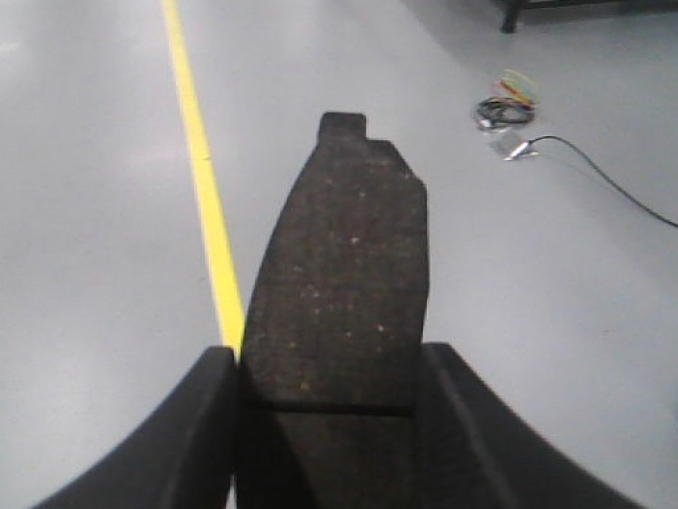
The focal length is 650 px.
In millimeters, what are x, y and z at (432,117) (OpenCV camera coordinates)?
(313, -459, 2161)

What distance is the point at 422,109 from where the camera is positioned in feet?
7.21

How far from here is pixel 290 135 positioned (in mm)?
2042

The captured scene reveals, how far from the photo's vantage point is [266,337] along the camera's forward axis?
0.417 feet

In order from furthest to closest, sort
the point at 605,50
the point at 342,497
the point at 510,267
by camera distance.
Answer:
the point at 605,50
the point at 510,267
the point at 342,497

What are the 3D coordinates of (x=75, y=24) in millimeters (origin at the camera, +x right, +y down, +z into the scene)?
(-1078, -944, 2635)

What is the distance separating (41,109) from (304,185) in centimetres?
223.6

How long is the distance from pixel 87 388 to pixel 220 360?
1.30 metres

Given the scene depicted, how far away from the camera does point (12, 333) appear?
55.29 inches

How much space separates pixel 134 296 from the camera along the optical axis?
58.82 inches

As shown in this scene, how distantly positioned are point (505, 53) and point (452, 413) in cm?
266.4

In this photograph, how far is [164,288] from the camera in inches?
59.68

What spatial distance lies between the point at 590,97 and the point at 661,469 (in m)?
1.46

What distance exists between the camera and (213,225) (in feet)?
5.57

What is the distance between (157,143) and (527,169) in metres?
1.12

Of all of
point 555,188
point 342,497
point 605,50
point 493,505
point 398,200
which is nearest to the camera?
point 493,505

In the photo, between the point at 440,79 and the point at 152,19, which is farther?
the point at 152,19

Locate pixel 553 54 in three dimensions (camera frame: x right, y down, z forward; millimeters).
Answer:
(839, -784, 2548)

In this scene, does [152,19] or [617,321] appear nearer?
[617,321]

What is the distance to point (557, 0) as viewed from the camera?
8.809 ft

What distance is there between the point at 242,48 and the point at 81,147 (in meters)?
0.84

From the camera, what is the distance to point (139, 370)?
133.8 centimetres

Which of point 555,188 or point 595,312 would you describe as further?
point 555,188
